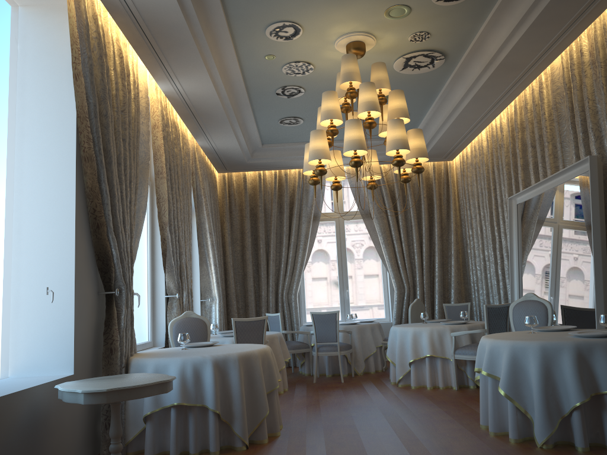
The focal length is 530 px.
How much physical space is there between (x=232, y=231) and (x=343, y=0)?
6.47m

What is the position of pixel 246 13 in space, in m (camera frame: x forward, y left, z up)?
(5.58, 0.60, 2.27)

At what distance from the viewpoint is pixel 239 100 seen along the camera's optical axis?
306 inches

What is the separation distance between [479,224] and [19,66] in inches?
312

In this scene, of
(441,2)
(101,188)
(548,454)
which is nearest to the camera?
(548,454)

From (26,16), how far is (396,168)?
4130mm

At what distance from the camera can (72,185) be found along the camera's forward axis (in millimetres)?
4544

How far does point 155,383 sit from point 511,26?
5.20 metres

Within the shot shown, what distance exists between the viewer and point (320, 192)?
439 inches

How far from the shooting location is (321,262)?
58.1ft

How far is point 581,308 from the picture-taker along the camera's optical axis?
5726mm

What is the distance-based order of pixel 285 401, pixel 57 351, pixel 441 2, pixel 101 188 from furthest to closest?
pixel 285 401 → pixel 441 2 → pixel 101 188 → pixel 57 351

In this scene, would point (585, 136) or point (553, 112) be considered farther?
point (553, 112)

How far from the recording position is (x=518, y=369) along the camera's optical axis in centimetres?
447

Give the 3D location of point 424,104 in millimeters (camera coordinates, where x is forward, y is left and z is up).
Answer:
(8486, -1947, 1986)

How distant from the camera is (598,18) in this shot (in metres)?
5.77

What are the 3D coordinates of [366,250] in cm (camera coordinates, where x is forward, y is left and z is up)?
(1775, -213, -77)

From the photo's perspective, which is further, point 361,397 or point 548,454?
point 361,397

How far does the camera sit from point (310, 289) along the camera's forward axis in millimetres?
17565

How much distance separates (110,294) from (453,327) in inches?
180

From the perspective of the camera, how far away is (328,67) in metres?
6.97

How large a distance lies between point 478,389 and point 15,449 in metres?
5.51
